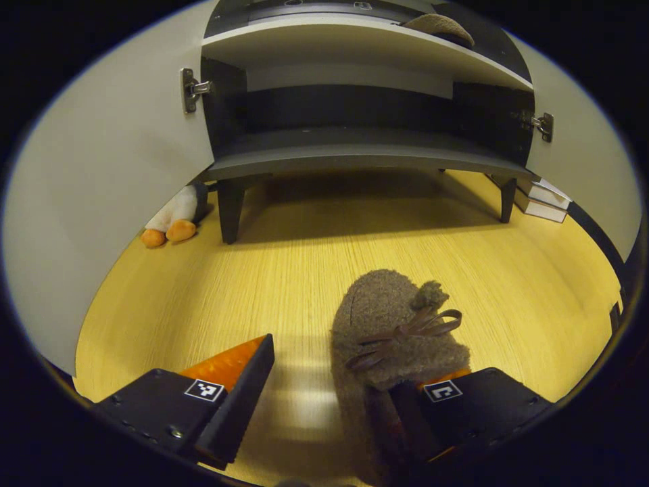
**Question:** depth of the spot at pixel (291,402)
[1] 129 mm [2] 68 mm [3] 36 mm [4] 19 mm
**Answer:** 1

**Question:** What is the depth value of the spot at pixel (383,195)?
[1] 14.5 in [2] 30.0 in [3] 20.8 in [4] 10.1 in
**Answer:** 1

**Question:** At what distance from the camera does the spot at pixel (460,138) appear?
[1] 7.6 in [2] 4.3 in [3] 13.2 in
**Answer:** 3

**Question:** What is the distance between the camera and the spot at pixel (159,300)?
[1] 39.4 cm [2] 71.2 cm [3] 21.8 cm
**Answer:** 3

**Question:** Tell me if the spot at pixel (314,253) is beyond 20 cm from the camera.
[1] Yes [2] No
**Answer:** 1

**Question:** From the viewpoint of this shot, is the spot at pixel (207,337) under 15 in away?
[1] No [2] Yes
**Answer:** 2

